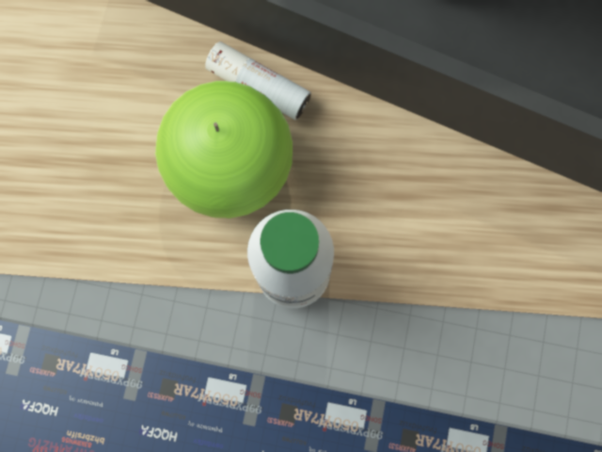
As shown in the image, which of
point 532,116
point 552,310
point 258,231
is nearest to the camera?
point 258,231

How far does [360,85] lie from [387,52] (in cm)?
6.4

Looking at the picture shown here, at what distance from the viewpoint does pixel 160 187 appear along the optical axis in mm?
507

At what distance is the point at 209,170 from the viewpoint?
435 millimetres

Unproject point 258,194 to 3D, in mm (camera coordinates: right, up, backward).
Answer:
(-25, 18, -449)

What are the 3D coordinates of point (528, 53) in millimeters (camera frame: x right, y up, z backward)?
(153, 117, -520)

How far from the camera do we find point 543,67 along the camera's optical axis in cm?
51.8

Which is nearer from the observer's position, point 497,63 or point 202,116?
point 202,116

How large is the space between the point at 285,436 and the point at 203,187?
704 millimetres

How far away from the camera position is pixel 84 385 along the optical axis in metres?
1.085

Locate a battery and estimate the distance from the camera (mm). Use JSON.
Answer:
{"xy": [259, 78], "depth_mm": 499}

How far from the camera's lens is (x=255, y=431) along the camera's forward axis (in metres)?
1.071

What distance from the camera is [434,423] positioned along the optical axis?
1.071 metres

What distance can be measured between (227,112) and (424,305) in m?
0.176

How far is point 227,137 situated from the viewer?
43.3cm

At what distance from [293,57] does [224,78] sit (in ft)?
0.160

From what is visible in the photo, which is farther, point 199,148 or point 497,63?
point 497,63

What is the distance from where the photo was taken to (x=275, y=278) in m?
0.406
